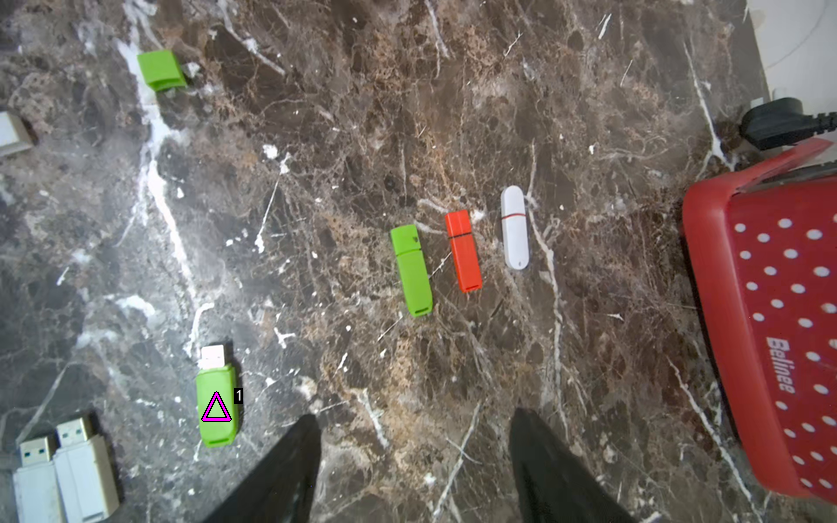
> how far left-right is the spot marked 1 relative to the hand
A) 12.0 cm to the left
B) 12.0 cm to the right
A)
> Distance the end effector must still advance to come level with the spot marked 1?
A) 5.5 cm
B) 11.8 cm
A)
